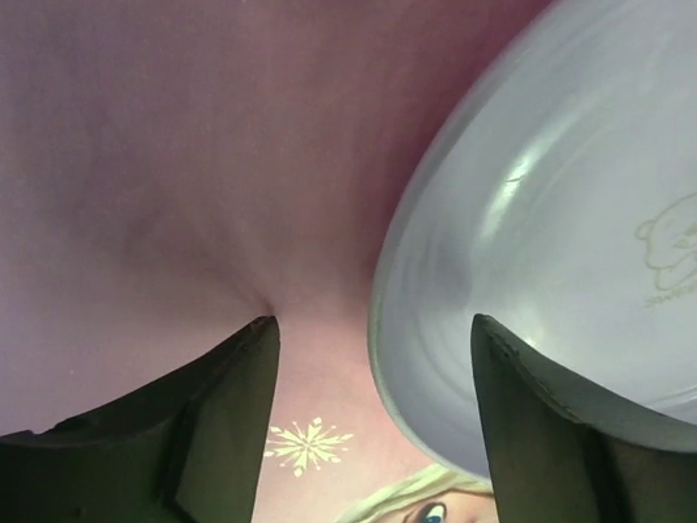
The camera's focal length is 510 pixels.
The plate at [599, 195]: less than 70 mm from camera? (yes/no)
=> No.
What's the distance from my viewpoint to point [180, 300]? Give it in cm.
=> Estimated at 14.4 cm.
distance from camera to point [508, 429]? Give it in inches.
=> About 4.2 in.
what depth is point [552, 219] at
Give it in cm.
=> Its depth is about 13.6 cm.
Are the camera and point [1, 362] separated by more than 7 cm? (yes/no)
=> Yes.
